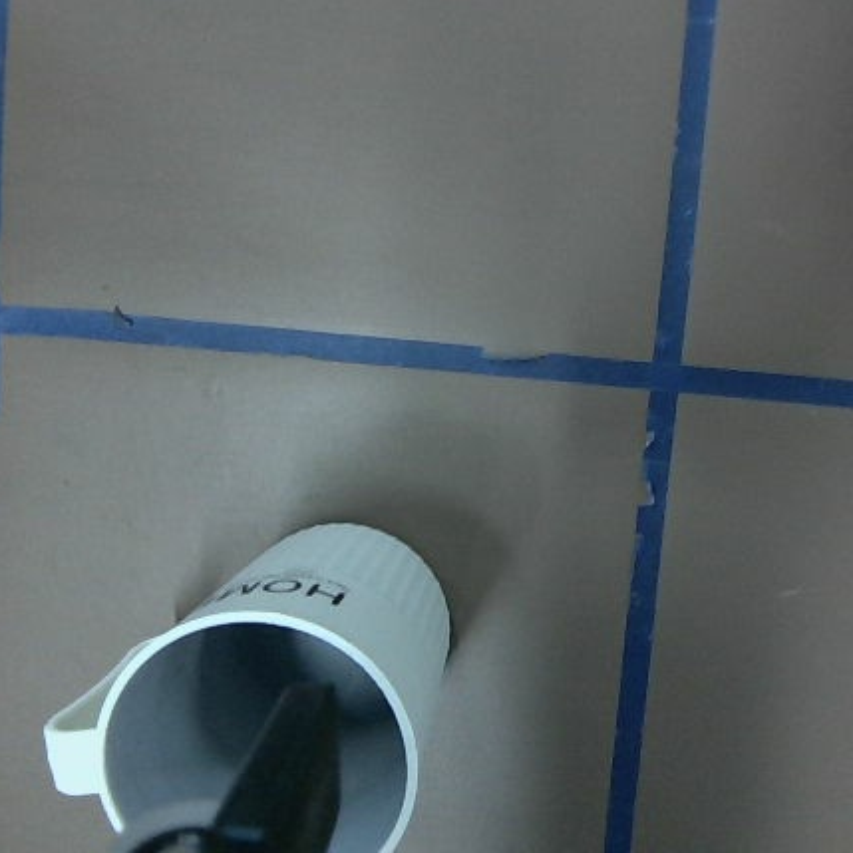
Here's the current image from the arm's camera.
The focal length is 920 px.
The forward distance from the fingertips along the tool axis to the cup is 91 millimeters.
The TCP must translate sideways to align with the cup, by 67 millimeters to the left.
